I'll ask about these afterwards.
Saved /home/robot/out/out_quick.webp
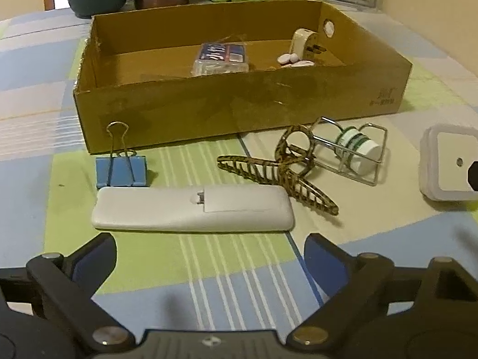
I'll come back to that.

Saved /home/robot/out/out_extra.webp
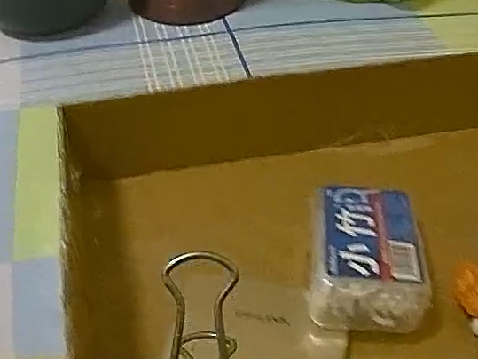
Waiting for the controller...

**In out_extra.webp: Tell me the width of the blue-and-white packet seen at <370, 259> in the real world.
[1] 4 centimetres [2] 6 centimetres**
2

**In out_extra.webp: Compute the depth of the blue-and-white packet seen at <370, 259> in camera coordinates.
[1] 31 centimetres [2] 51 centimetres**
1

